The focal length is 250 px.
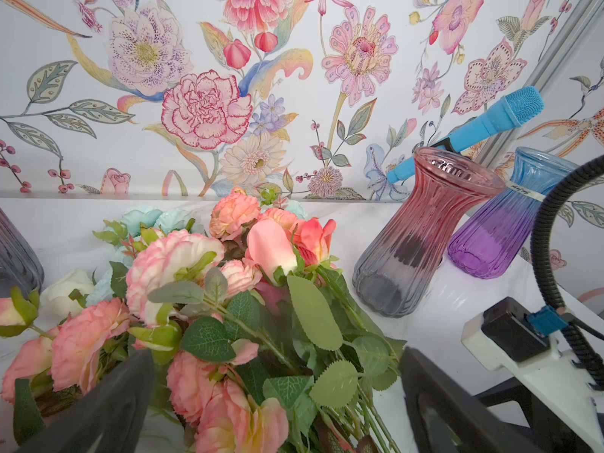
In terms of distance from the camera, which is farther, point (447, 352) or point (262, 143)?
point (262, 143)

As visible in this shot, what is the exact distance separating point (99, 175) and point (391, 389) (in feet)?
1.855

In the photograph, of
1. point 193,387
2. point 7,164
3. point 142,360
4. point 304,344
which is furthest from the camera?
point 7,164

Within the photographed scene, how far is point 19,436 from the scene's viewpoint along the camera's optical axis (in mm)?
164

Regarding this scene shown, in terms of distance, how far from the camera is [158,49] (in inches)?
14.42

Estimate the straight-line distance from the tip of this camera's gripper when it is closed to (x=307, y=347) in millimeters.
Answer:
121

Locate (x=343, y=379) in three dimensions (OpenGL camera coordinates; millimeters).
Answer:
(32, -115, -210)

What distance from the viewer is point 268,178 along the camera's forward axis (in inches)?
22.42

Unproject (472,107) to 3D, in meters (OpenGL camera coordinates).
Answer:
(0.416, 0.275, -0.664)

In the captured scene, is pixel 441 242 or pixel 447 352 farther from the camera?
pixel 447 352

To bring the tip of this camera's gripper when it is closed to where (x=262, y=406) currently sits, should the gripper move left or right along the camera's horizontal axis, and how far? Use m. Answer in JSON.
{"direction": "left", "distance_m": 0.018}

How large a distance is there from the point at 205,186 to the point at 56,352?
1.281 feet

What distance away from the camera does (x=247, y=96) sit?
1.487ft

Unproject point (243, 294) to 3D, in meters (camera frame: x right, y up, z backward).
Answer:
(-0.051, -0.054, -0.215)

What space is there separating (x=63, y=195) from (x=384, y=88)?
660mm

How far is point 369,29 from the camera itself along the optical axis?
464mm

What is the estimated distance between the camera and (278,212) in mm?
327

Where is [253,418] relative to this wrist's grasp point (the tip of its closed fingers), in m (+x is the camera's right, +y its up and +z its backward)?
(-0.024, -0.070, -0.072)

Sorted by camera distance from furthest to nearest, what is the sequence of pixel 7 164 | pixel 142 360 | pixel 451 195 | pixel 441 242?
pixel 7 164 > pixel 441 242 > pixel 451 195 > pixel 142 360

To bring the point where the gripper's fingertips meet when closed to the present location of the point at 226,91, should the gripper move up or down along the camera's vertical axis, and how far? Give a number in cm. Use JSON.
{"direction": "up", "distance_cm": 27.3}

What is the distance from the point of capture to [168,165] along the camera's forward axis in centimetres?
47.2

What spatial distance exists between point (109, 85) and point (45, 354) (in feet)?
1.198

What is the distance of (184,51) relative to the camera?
379 millimetres

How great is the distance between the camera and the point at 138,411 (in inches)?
3.25

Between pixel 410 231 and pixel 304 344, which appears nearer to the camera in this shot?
pixel 304 344

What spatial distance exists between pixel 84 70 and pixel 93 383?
1.342ft

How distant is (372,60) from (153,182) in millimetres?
482
